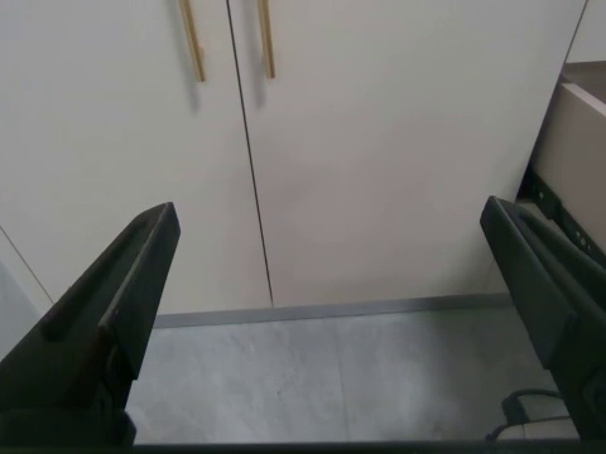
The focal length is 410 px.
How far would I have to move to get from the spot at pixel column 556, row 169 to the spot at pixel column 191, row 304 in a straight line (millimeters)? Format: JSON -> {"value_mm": 618}
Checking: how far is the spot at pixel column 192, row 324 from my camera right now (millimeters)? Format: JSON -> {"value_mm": 849}
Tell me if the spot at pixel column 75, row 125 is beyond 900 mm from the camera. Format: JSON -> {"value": false}
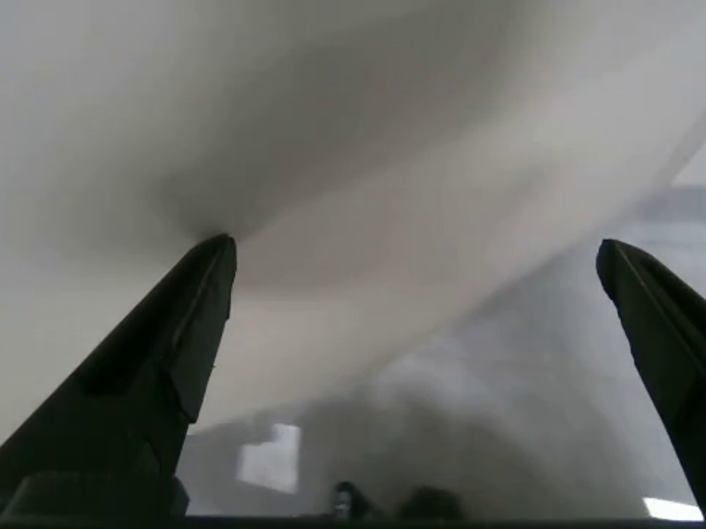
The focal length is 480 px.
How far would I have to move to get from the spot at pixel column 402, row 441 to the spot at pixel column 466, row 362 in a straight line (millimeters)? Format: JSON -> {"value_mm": 153}
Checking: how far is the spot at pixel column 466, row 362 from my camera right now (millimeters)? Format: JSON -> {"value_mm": 673}
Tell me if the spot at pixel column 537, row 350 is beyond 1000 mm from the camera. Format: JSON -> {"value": false}
